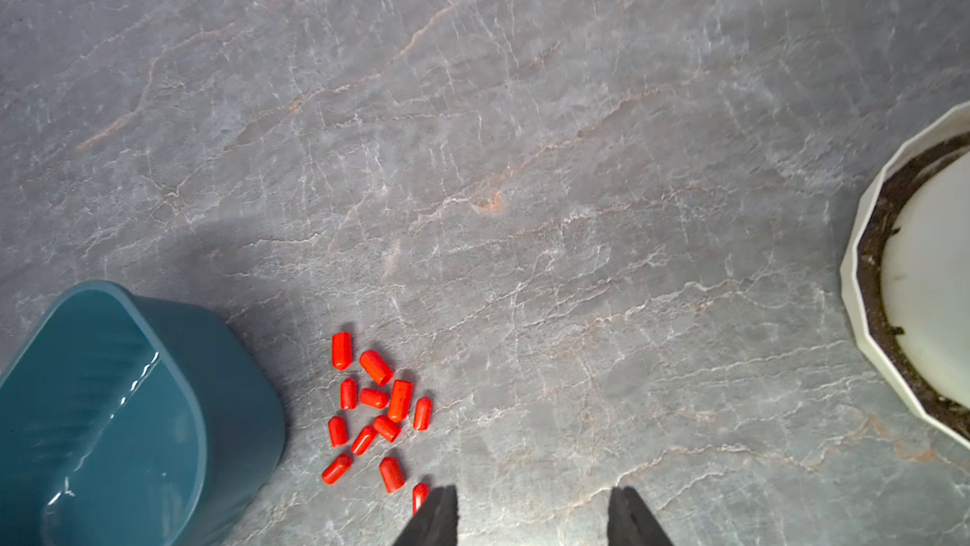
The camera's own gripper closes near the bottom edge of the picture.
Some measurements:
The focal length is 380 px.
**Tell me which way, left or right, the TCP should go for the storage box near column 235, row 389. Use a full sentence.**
Horizontally, the storage box near column 235, row 389 is offset from the gripper to the left.

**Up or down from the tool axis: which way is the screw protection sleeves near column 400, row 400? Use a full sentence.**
For pointing at the screw protection sleeves near column 400, row 400, the required vertical shift in the tool frame is down.

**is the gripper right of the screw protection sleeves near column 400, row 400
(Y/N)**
Y

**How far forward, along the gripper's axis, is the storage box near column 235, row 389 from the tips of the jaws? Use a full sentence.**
In the gripper's forward direction, the gap from the tips to the storage box near column 235, row 389 measures 121 millimeters.

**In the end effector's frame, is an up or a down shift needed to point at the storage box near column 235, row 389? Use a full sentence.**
For pointing at the storage box near column 235, row 389, the required vertical shift in the tool frame is down.

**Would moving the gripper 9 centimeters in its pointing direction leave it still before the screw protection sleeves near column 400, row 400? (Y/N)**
Y

